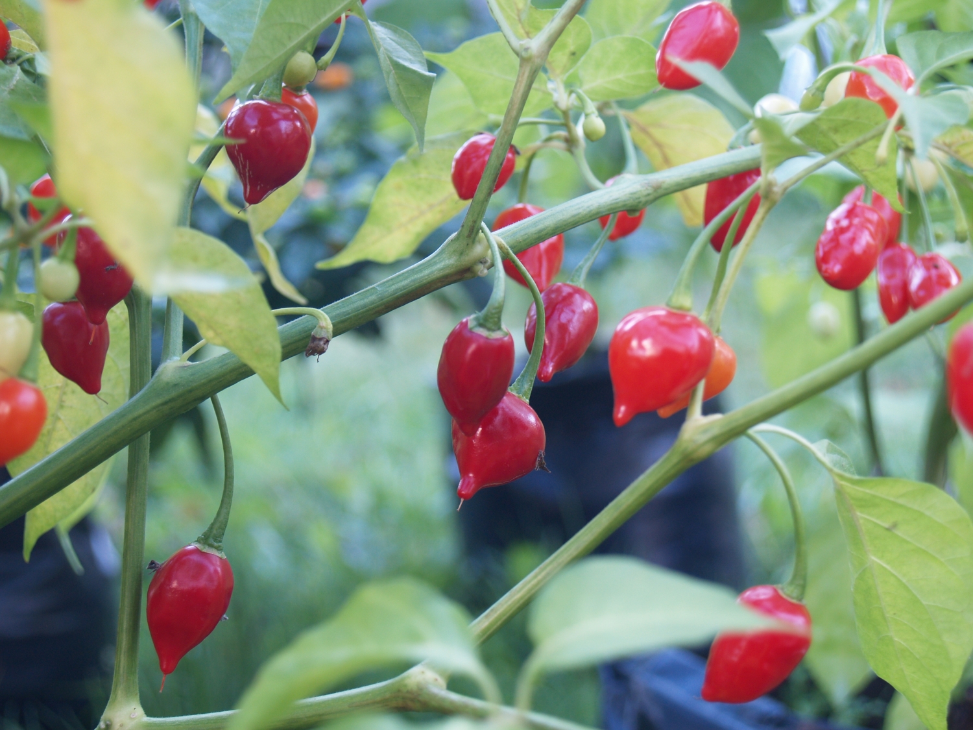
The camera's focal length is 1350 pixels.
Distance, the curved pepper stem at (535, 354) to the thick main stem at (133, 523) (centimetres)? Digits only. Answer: 7.3
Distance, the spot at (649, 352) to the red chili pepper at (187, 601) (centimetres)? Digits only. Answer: 8.8
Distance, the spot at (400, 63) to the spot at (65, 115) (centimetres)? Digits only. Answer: 8.6
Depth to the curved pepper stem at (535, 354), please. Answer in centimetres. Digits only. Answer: 22.6
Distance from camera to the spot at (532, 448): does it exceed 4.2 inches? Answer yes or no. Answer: yes
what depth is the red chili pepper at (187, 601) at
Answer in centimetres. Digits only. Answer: 22.8
